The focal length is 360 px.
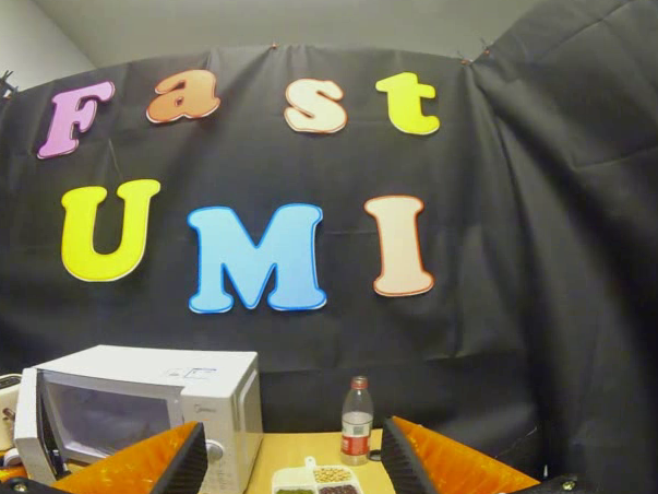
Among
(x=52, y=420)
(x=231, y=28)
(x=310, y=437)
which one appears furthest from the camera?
(x=231, y=28)

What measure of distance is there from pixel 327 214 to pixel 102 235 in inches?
25.31

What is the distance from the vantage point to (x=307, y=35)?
2.170 meters

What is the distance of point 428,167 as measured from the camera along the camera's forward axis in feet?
3.240

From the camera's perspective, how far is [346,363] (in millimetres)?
855

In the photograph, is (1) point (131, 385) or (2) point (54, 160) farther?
(2) point (54, 160)

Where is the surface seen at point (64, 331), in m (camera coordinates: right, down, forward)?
(-0.756, 0.261, 0.765)

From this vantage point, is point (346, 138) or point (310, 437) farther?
point (346, 138)

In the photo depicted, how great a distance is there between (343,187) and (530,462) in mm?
1051

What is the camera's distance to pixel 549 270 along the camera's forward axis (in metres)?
0.760

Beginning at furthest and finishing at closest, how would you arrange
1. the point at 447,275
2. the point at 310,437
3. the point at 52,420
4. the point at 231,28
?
the point at 231,28 > the point at 447,275 > the point at 310,437 > the point at 52,420

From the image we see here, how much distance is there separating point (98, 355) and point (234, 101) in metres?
0.892

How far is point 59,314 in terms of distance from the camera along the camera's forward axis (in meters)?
0.772

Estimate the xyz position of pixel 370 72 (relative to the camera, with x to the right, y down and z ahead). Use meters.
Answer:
(0.154, -0.674, 1.052)

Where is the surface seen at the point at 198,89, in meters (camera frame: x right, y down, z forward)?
(-0.401, -0.588, 0.963)

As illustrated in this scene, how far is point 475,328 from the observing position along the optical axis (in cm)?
87.0

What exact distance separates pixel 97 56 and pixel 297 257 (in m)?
2.664

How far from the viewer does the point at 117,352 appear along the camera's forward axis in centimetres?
67.5

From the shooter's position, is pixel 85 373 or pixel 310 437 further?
pixel 310 437

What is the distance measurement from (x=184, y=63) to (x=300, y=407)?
1284 mm

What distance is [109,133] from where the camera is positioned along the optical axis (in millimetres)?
898

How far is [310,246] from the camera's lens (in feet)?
2.982

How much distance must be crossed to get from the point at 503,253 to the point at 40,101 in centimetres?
171.4
